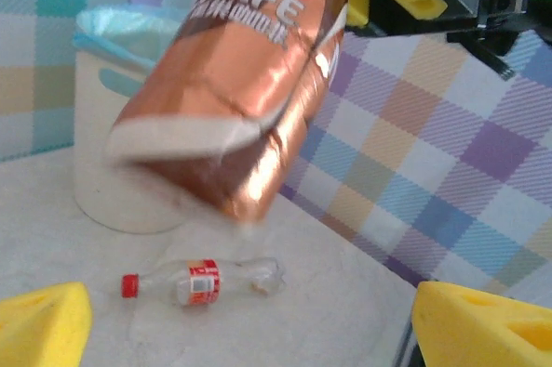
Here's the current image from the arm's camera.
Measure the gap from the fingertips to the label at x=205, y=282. My estimate: 0.434 m.
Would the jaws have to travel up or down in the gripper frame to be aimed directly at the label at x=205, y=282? Move the gripper down.
